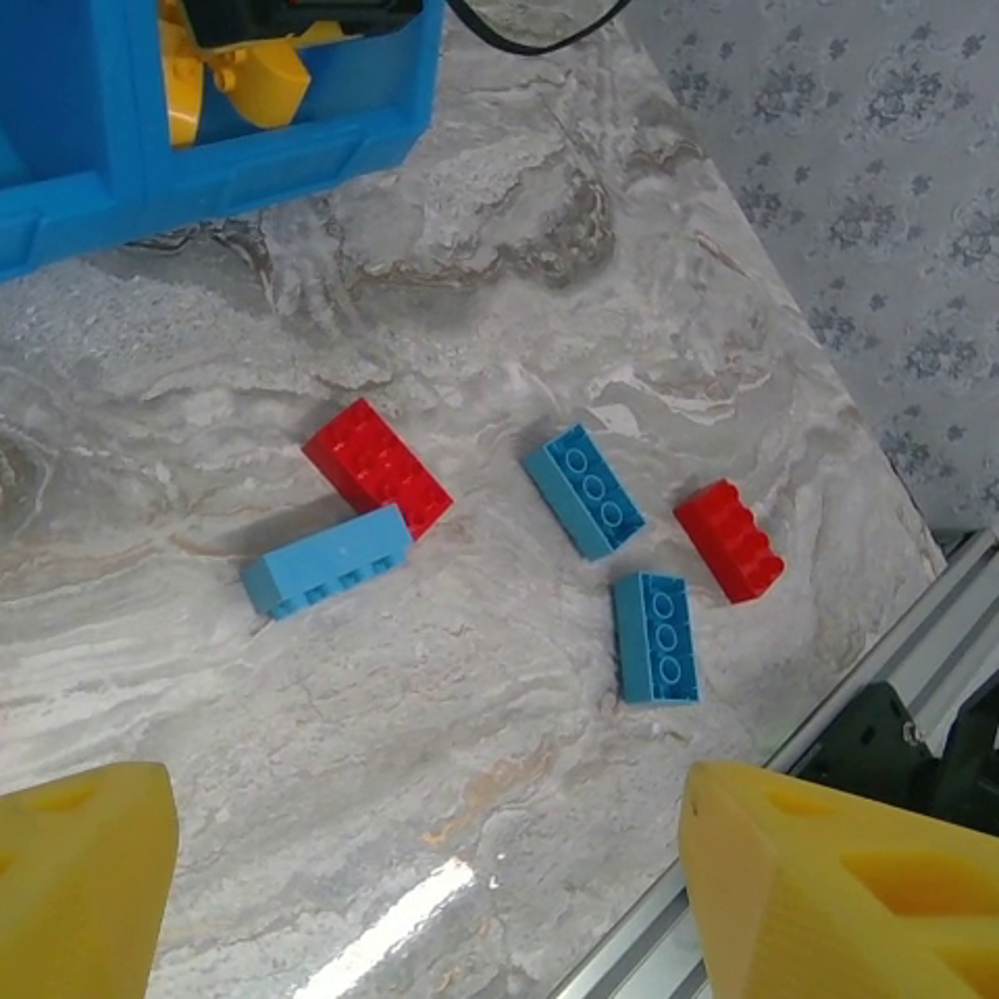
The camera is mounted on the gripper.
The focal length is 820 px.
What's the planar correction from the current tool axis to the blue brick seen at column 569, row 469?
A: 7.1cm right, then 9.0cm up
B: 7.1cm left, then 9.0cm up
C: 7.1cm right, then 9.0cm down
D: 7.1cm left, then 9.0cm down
C

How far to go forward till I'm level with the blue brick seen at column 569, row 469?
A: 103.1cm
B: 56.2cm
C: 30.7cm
C

